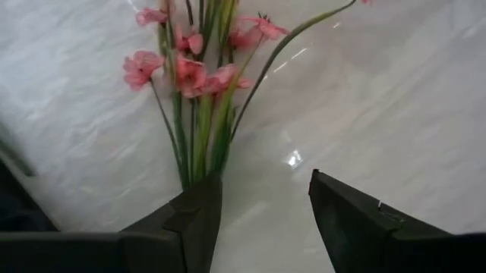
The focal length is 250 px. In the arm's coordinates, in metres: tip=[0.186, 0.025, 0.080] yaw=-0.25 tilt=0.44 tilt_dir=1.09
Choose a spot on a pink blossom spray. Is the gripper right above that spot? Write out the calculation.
Pink blossom spray: at (190, 84)
Spot straight below the gripper: (245, 171)
Offset right in the image ≈ -0.044 m
Offset up in the image ≈ 0.069 m
Image right, in the arm's axes = (cos(yaw), sin(yaw)) = (cos(-0.25), sin(-0.25)) = (0.969, -0.247)
Image up, in the arm's axes = (-sin(yaw), cos(yaw)) = (0.247, 0.969)
Move = offset right × image right + offset up × image up = -0.044 × (0.969, -0.247) + 0.069 × (0.247, 0.969) = (-0.026, 0.078) m
New position = tip + move = (0.186, 0.025) + (-0.026, 0.078) = (0.160, 0.103) m
Length of the move = √((-0.026)² + 0.078²) = 0.082 m
Lined up (within 0.02 m)? 0.082 ≥ 0.02, so no
